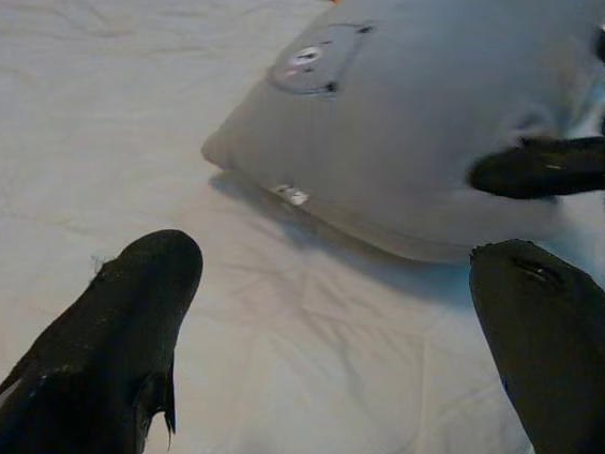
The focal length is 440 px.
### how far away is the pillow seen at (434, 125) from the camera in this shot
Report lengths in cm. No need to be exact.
27

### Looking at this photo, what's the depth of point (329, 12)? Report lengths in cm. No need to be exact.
35

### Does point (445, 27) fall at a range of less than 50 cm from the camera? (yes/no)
Yes.

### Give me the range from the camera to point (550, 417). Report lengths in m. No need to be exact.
0.07

